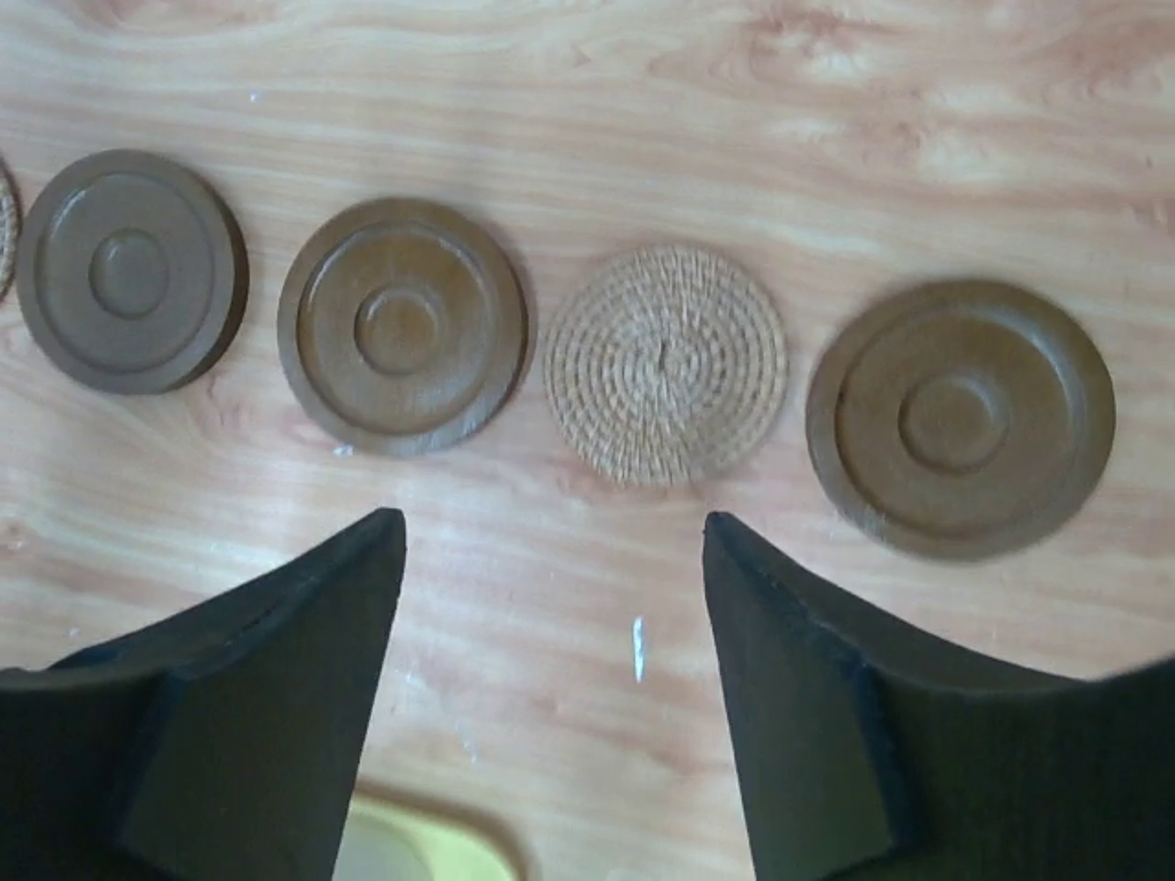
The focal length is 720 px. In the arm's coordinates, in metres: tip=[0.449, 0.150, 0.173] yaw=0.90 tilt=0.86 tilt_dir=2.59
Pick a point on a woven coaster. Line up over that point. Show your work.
Woven coaster: at (665, 364)
Where the gripper would land: (618, 477)
Gap right in the image ≈ 0.020 m
Gap up in the image ≈ 0.046 m
Image right, in the arm's axes = (cos(yaw), sin(yaw)) = (cos(0.90), sin(0.90)) = (0.622, 0.783)
Image up, in the arm's axes = (-sin(yaw), cos(yaw)) = (-0.783, 0.622)
Move = gap right × image right + gap up × image up = 0.020 × (0.622, 0.783) + 0.046 × (-0.783, 0.622) = (-0.024, 0.044) m
New position = tip + move = (0.449, 0.150) + (-0.024, 0.044) = (0.425, 0.194) m
Distance to move = √((-0.024)² + 0.044²) = 0.050 m
Already lined up (within 0.02 m)? 0.050 ≥ 0.02, so no
